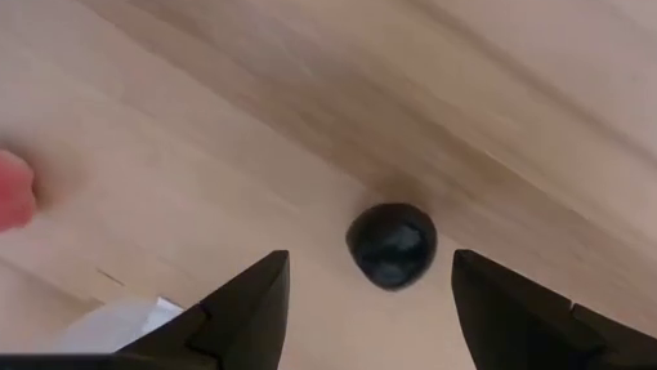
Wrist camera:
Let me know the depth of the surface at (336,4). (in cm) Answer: 11.2 cm
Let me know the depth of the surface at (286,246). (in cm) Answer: 14.6 cm
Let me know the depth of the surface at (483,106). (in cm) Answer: 11.5 cm
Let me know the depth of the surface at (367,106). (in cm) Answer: 12.1 cm
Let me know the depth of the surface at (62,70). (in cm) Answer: 13.6 cm
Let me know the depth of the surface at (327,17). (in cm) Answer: 11.4 cm
